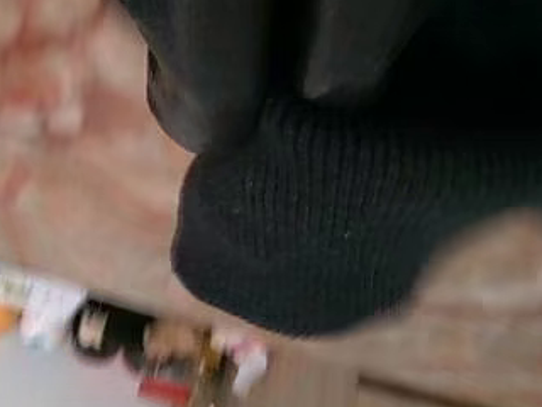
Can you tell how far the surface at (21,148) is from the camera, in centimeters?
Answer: 36.3 cm.
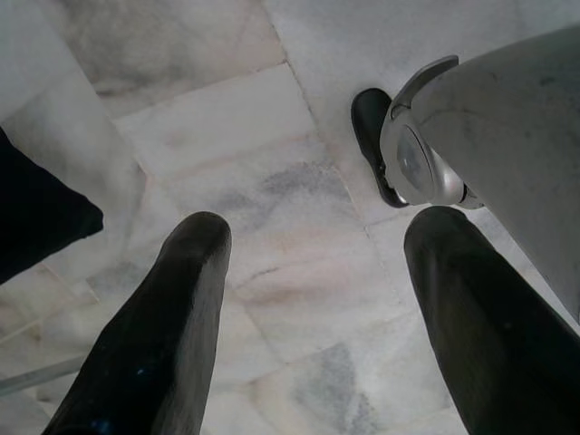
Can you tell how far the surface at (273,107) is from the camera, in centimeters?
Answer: 56.8 cm.
